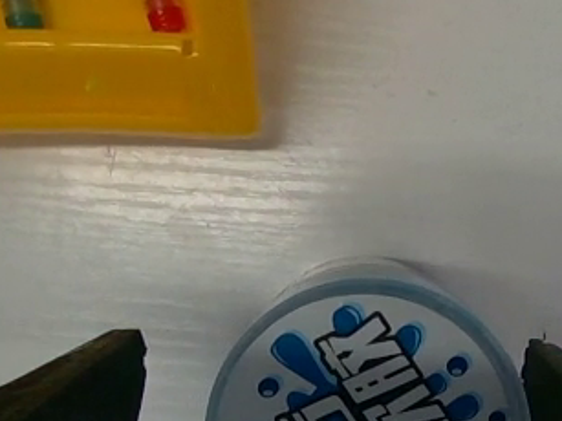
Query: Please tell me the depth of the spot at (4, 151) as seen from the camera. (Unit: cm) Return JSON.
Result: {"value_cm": 21.7}
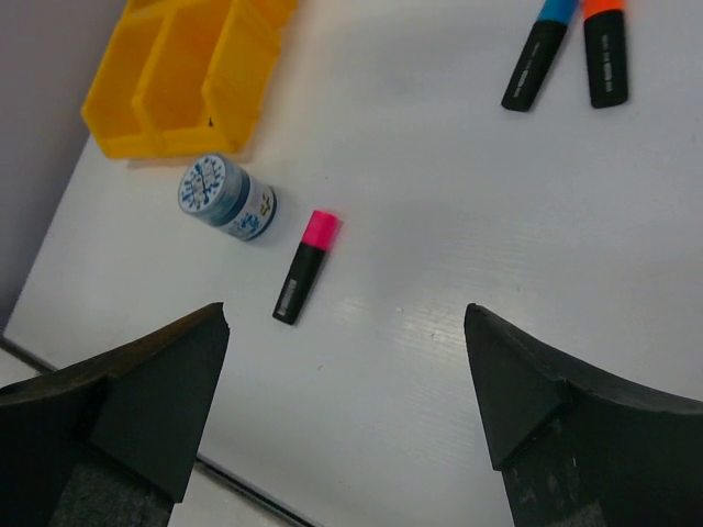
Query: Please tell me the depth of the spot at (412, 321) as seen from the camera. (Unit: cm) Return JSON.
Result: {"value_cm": 33.2}
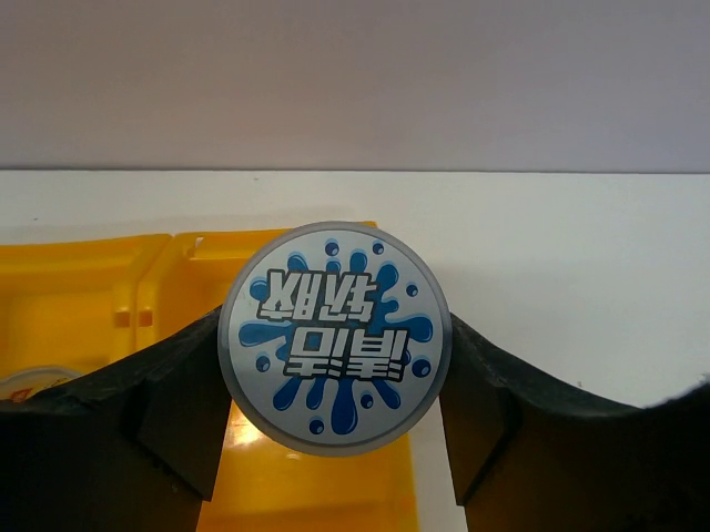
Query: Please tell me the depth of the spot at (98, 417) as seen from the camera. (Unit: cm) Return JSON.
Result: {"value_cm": 6.7}
